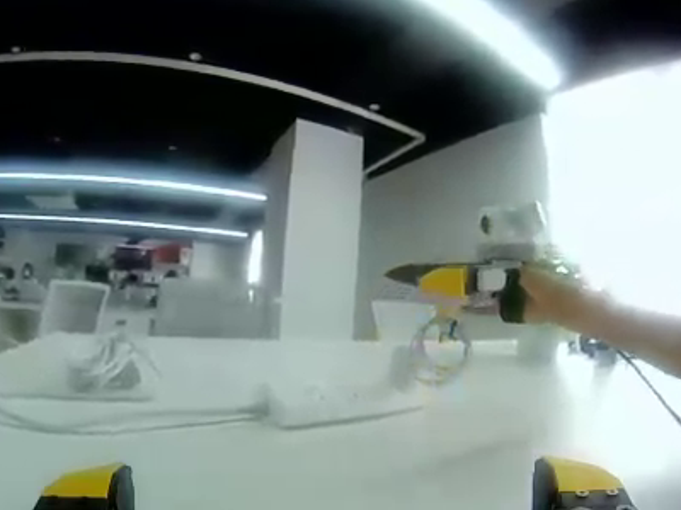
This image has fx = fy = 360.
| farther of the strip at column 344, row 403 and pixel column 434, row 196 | pixel column 434, row 196 |
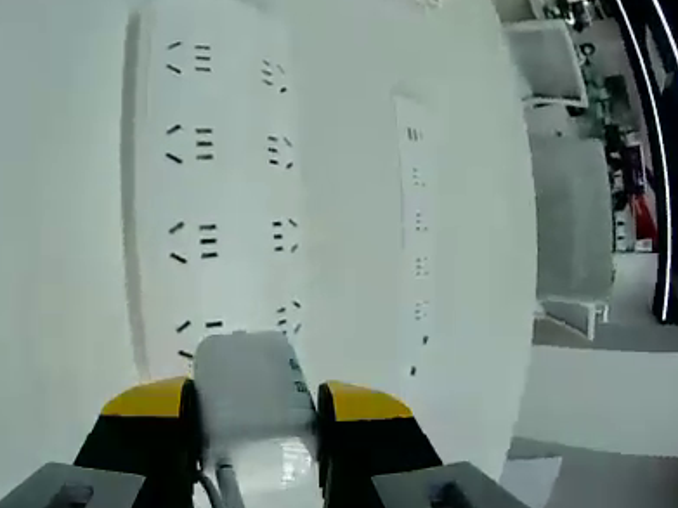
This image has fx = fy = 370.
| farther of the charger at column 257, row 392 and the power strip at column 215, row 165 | power strip |
